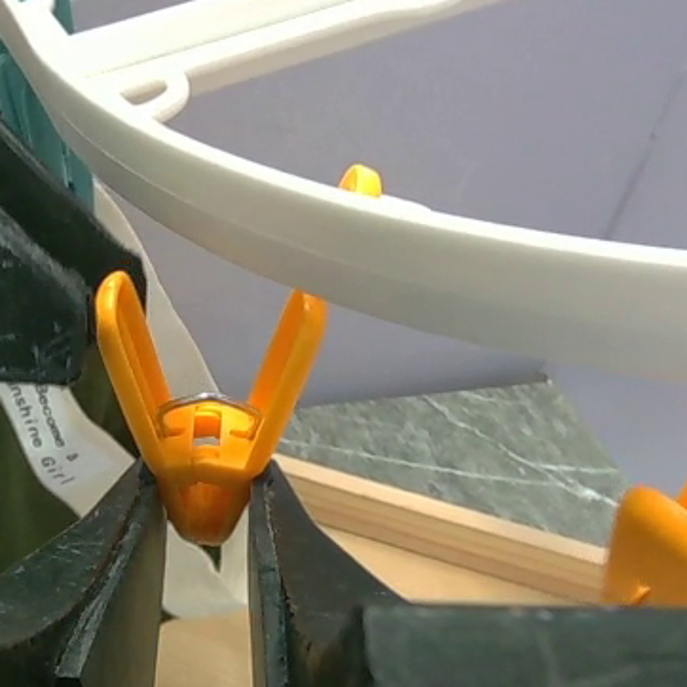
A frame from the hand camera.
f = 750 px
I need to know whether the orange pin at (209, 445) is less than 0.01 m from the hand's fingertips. No
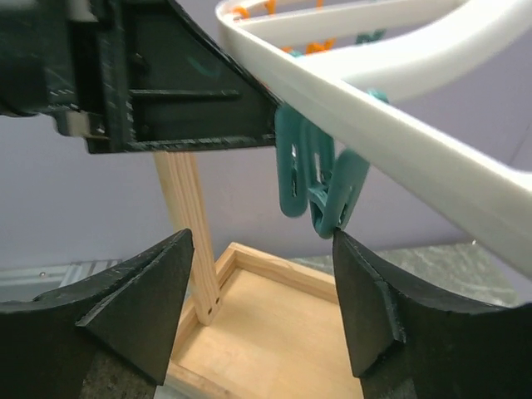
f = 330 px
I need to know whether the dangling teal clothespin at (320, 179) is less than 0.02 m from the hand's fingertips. No
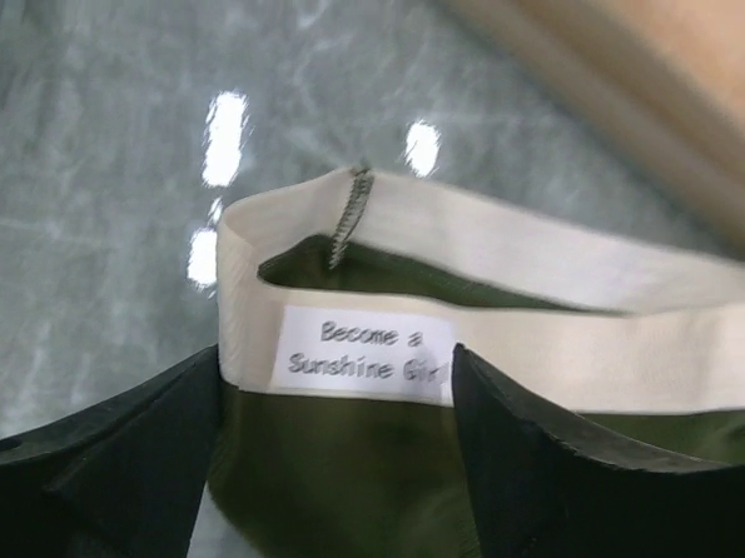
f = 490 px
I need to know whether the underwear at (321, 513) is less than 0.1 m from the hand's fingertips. Yes
